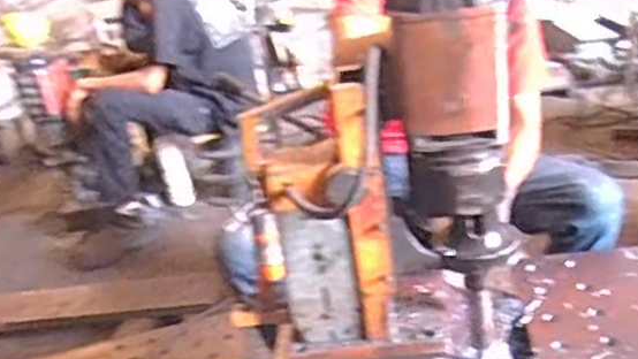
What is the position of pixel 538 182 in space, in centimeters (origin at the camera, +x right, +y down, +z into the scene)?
(44.6, 0.5, 141.5)

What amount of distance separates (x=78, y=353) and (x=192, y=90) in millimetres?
1138

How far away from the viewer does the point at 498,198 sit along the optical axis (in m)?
0.923

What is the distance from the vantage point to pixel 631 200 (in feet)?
7.879

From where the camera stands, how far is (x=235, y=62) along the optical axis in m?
2.936

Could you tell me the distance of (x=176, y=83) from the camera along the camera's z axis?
280.0cm

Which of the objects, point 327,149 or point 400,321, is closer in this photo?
point 327,149

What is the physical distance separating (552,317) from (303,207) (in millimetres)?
526

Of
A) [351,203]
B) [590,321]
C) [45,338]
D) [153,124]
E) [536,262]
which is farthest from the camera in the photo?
[153,124]

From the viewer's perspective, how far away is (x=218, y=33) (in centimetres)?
281.4

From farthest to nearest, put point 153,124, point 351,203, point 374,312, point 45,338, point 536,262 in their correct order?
1. point 153,124
2. point 45,338
3. point 536,262
4. point 374,312
5. point 351,203

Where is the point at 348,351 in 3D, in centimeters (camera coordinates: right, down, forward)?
(4.4, 25.6, 105.3)

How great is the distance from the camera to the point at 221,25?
2810 millimetres

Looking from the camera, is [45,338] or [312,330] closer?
[312,330]

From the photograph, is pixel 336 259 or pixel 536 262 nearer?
pixel 336 259

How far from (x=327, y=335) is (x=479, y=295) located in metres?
0.235

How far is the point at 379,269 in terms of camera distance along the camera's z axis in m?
0.993

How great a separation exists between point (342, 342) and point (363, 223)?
0.200 metres

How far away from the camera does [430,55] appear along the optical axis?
2.826 ft

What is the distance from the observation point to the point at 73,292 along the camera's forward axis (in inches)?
95.30

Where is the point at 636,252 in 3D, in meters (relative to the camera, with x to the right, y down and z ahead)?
(0.623, 0.143, 1.344)

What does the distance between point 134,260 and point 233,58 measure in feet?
2.891

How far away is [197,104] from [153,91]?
16.5 centimetres
